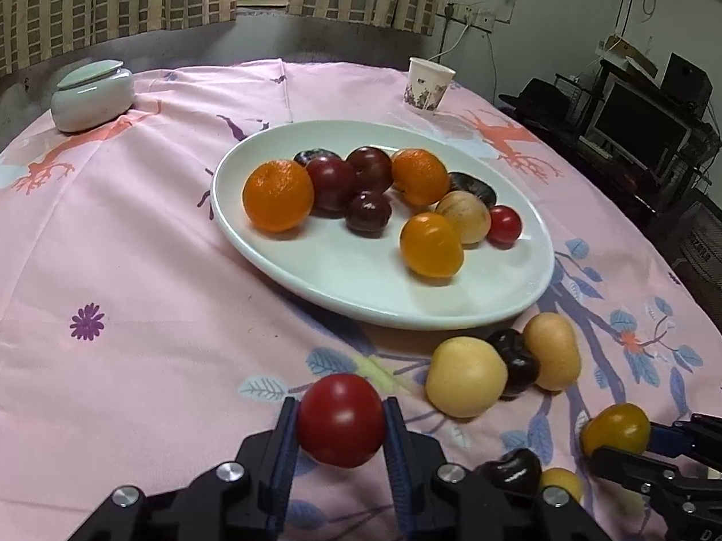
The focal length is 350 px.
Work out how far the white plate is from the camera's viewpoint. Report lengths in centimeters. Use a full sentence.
The range from the camera to the white plate is 21.3 cm.
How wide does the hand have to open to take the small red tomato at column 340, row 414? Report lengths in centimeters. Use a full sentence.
A grasp on the small red tomato at column 340, row 414 requires a jaw opening of about 2.8 cm.
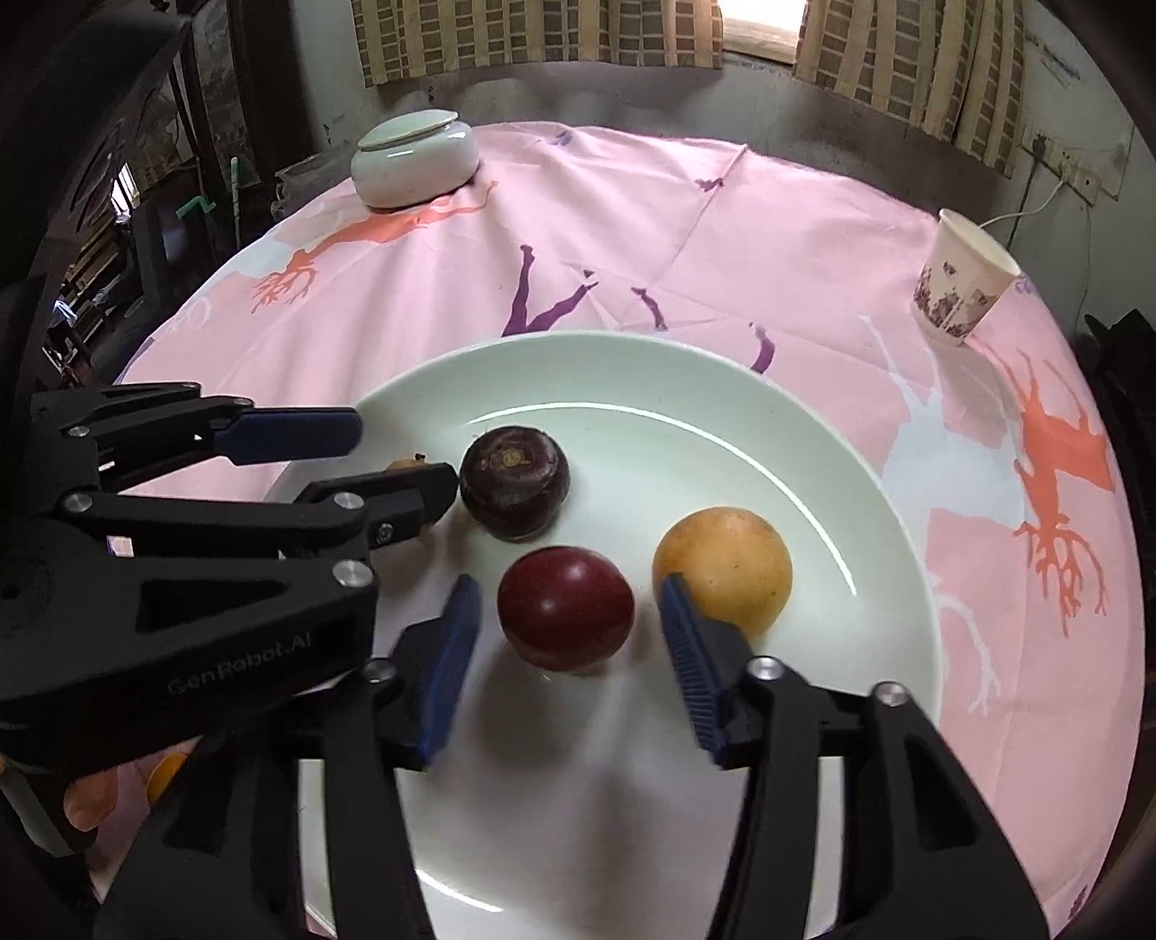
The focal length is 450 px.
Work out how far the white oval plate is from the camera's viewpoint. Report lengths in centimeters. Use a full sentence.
The range from the camera to the white oval plate is 11.2 cm.
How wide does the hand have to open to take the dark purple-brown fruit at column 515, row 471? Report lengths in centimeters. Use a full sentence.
A grasp on the dark purple-brown fruit at column 515, row 471 requires a jaw opening of about 4.1 cm.
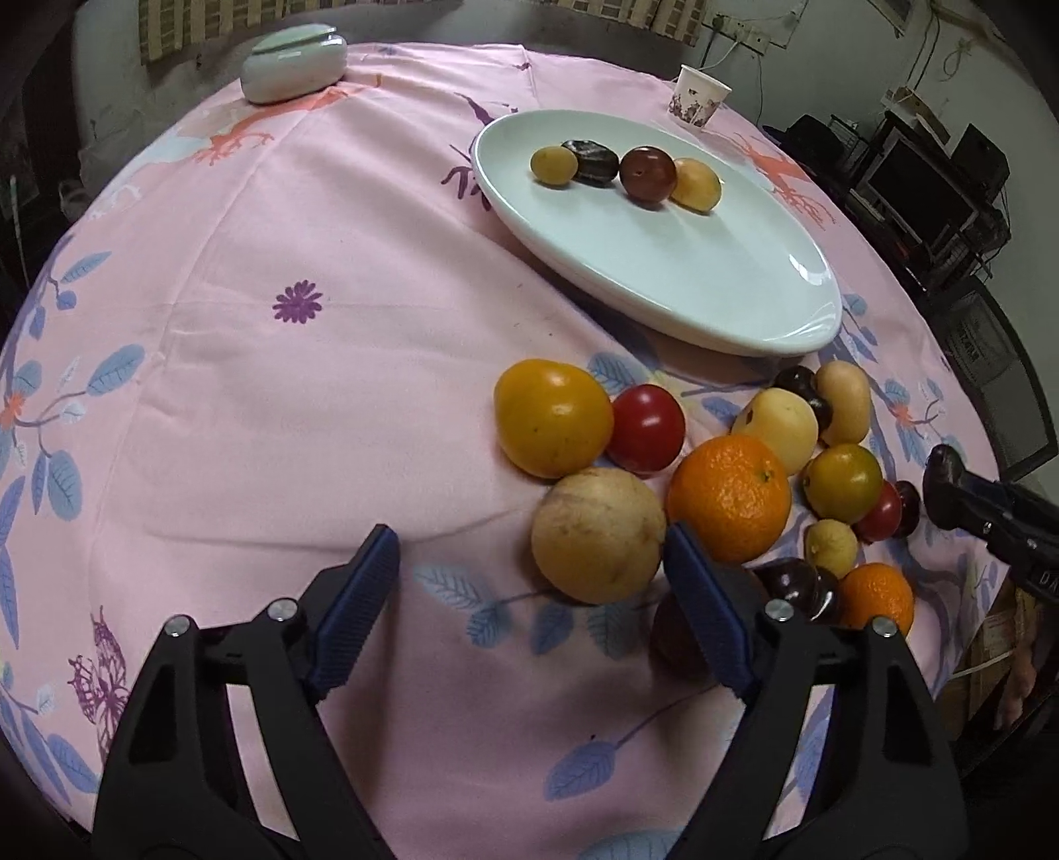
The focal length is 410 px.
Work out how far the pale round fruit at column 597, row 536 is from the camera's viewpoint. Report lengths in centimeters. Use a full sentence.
The range from the camera to the pale round fruit at column 597, row 536 is 10.6 cm.
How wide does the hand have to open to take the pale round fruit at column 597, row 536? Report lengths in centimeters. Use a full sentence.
A grasp on the pale round fruit at column 597, row 536 requires a jaw opening of about 3.8 cm.
